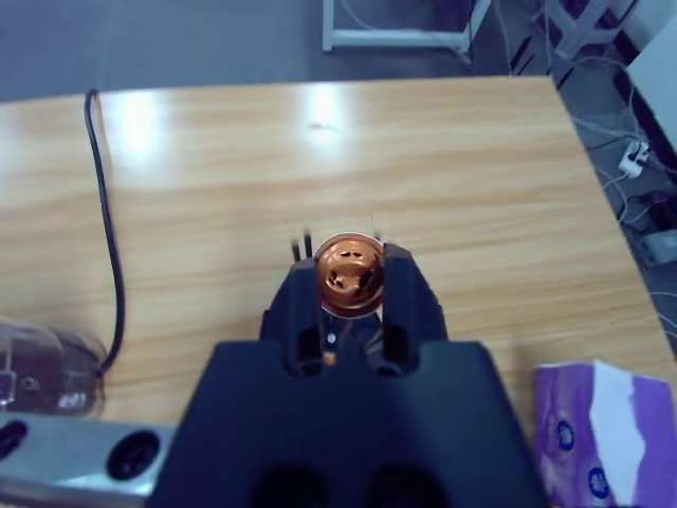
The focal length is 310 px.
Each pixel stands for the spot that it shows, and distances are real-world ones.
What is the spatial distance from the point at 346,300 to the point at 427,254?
27.6 centimetres

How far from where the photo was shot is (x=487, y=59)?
158.6 centimetres

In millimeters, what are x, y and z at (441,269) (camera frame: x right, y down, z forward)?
(110, 1, 369)

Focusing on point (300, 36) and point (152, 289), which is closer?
point (152, 289)

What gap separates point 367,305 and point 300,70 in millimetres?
1651

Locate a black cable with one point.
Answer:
(110, 243)

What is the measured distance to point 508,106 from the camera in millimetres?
462

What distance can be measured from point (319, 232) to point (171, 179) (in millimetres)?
188

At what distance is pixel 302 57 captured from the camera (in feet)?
4.88

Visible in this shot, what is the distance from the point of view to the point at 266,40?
1506mm

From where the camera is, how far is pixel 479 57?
5.201 ft

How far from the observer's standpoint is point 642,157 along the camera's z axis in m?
1.42

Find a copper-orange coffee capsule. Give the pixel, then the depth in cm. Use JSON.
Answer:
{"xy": [350, 279], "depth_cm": 11.5}

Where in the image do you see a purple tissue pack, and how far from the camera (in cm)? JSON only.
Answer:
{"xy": [598, 434], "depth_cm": 24.2}

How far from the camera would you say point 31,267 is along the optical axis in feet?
1.07

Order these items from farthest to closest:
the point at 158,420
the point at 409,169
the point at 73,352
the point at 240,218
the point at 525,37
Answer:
the point at 525,37 → the point at 409,169 → the point at 240,218 → the point at 158,420 → the point at 73,352

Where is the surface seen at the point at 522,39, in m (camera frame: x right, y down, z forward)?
(0.933, -1.226, 1.655)

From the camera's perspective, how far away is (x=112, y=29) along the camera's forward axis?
1.46 metres

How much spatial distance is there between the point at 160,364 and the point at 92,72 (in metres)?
1.72

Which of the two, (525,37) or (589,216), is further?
(525,37)
